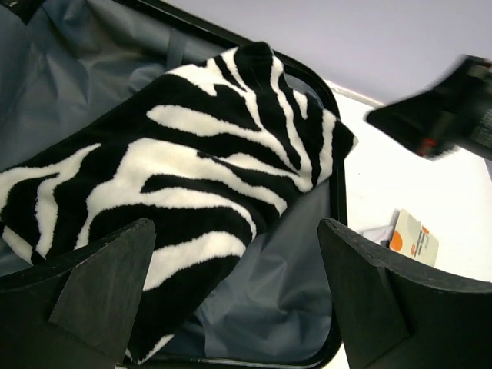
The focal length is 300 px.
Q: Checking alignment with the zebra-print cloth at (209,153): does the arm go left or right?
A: Left
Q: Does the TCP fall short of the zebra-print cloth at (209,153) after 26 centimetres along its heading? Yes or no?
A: No
